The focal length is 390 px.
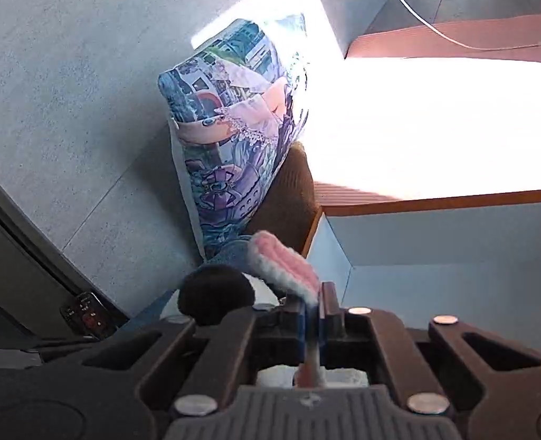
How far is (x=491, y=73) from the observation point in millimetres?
638

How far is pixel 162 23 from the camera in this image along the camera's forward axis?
55.5 cm

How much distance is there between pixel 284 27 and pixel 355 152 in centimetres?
24.1

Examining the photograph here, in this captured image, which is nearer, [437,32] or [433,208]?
[433,208]

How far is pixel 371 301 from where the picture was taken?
1.462 feet

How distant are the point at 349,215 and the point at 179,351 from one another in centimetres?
35.0

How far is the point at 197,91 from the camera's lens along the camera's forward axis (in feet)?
1.323

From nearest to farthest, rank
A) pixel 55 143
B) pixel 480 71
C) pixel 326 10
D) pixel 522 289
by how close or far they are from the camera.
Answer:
pixel 522 289
pixel 55 143
pixel 480 71
pixel 326 10

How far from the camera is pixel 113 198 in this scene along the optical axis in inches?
20.29

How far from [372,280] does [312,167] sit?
0.276 meters

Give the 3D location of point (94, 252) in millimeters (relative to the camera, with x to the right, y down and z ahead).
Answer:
(-232, 43, 493)

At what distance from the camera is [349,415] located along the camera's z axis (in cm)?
5.6

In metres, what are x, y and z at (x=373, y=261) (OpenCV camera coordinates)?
(0.122, 0.049, 0.465)

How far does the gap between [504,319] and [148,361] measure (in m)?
0.388

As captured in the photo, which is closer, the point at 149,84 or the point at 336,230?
the point at 336,230

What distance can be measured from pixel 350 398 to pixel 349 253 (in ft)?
1.355

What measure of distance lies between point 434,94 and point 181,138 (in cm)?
48.7

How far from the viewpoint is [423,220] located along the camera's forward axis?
38.7 centimetres

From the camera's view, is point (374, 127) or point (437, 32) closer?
point (374, 127)

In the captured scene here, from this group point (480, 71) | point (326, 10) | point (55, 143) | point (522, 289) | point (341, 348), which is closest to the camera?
point (341, 348)

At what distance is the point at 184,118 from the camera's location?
40.6 centimetres

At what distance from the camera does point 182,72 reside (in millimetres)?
387

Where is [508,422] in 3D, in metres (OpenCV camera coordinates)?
(0.036, 0.032, 0.049)
